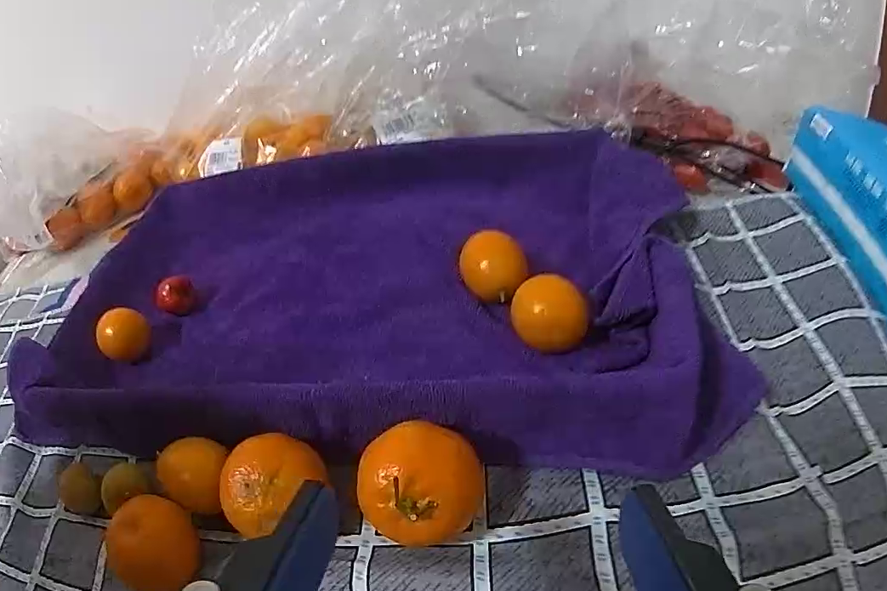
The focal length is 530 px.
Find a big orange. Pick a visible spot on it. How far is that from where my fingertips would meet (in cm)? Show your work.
Where the fingertips would meet: at (482, 502), depth ≈ 12.9 cm
Big orange: at (419, 481), depth ≈ 15.9 cm
Forward = object depth - fingertip depth = 15.9 - 12.9 = 3.0 cm
Right of the fingertips ≈ -1.9 cm
Down from the fingertips ≈ 0.2 cm
Straight-line distance = √(forward² + right² + down²) = √(3.0² + (-1.9)² + 0.2²) = 3.6 cm
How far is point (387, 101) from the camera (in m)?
0.319
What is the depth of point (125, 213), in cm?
39.9
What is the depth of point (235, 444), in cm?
19.6
